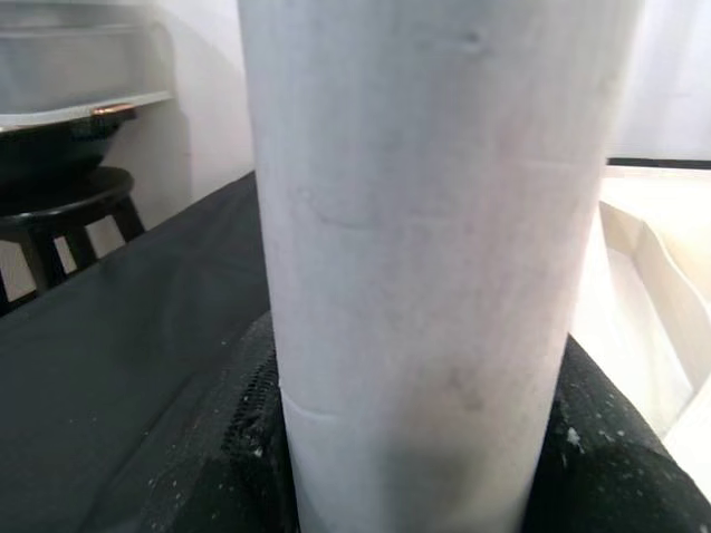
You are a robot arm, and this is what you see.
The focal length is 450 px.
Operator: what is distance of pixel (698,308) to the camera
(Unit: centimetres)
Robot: Approximately 28.2 centimetres.
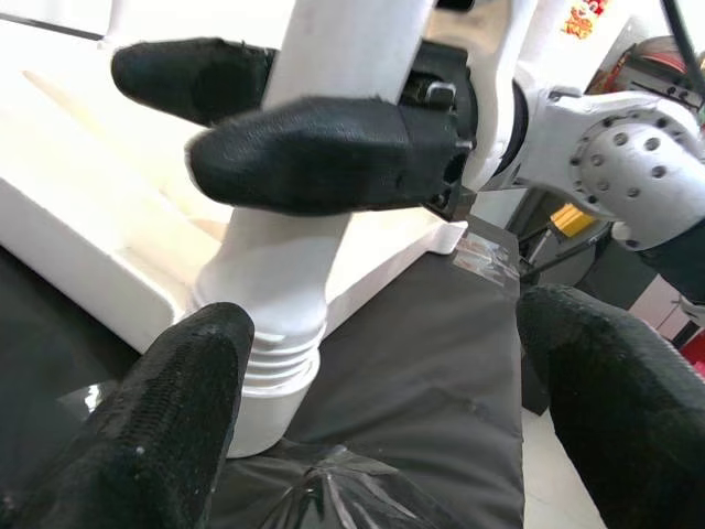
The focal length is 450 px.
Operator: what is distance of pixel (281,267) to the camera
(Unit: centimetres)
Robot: Approximately 14.4 centimetres.
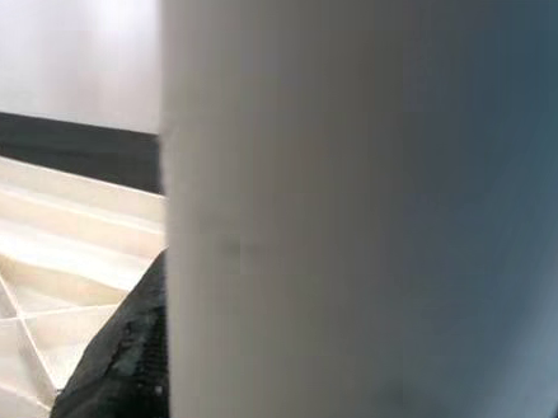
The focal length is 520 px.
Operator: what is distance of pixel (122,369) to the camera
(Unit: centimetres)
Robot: Approximately 7.0 centimetres.
